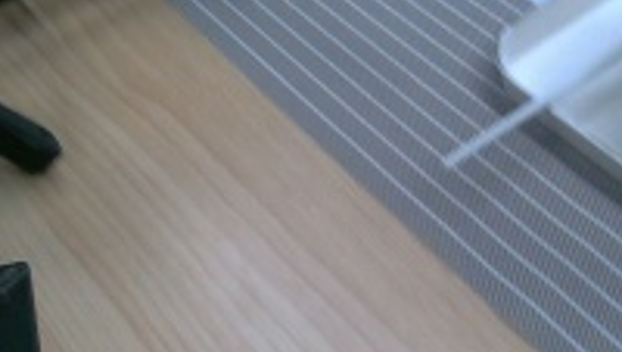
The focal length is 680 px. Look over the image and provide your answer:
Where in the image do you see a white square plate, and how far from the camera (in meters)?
[604, 82], 0.328 meters

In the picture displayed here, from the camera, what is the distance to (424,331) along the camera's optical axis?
252 millimetres

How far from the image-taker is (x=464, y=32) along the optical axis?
1.165 ft

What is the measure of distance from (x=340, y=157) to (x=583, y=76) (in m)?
0.114

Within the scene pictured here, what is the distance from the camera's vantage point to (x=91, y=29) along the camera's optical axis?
14.35 inches

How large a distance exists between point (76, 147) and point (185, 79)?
6.3 centimetres

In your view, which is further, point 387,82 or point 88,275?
point 387,82

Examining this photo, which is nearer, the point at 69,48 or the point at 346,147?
the point at 346,147

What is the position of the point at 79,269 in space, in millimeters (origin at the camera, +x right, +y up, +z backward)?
(-94, -38, -273)

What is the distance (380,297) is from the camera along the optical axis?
0.261 m

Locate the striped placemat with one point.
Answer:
(399,14)

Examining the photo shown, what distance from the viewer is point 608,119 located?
1.024 feet

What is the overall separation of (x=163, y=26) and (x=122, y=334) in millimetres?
177

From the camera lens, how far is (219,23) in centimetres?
36.4

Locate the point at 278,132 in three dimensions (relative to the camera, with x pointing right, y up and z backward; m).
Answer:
(-0.015, 0.020, -0.316)

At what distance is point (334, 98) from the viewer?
328 millimetres

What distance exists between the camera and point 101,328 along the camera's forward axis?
0.256m

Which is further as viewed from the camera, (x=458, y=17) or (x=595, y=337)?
(x=458, y=17)

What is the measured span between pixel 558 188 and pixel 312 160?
10.7cm

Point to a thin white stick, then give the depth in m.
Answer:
(499, 135), 0.282 m
